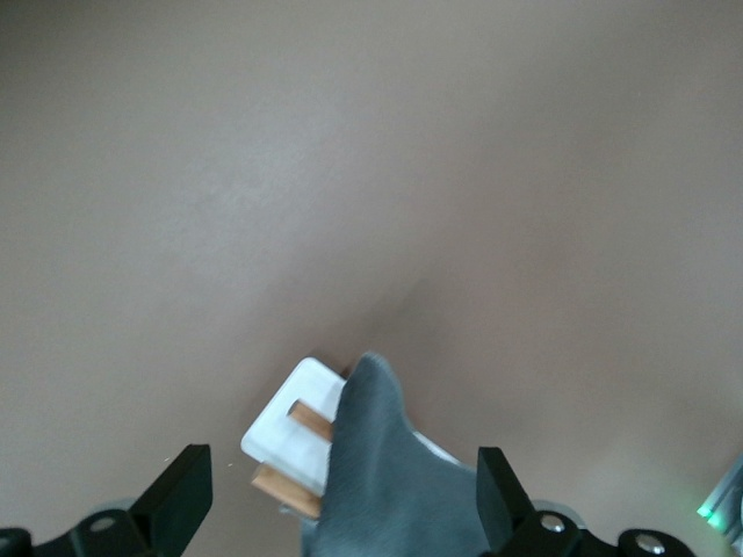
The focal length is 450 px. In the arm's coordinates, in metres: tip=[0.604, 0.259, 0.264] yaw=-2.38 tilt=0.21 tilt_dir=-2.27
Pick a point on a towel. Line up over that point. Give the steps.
Towel: at (395, 493)
Where the gripper would land: (306, 332)
Error right in the image ≈ 0.052 m
Error up in the image ≈ -0.095 m
Image right, in the arm's axes = (cos(yaw), sin(yaw)) = (cos(-2.38), sin(-2.38)) = (-0.724, -0.690)
Image up, in the arm's axes = (-sin(yaw), cos(yaw)) = (0.690, -0.724)
Move = error right × image right + error up × image up = 0.052 × (-0.724, -0.690) + (-0.095) × (0.690, -0.724) = (-0.103, 0.033) m
New position = tip + move = (0.604, 0.259) + (-0.103, 0.033) = (0.501, 0.292) m
Distance to move = √((-0.103)² + 0.033²) = 0.108 m
Lined up to begin with (within 0.02 m)? 0.108 ≥ 0.02, so no
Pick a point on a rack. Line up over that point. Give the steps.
Rack: at (285, 433)
Where the gripper would land: (306, 332)
Error right in the image ≈ -0.023 m
Error up in the image ≈ -0.093 m
Image right, in the arm's axes = (cos(yaw), sin(yaw)) = (cos(-2.38), sin(-2.38)) = (-0.724, -0.690)
Image up, in the arm's axes = (-sin(yaw), cos(yaw)) = (0.690, -0.724)
Move = error right × image right + error up × image up = -0.023 × (-0.724, -0.690) + (-0.093) × (0.690, -0.724) = (-0.048, 0.083) m
New position = tip + move = (0.604, 0.259) + (-0.048, 0.083) = (0.556, 0.342) m
Distance to move = √((-0.048)² + 0.083²) = 0.096 m
Lined up to begin with (within 0.02 m)? 0.096 ≥ 0.02, so no
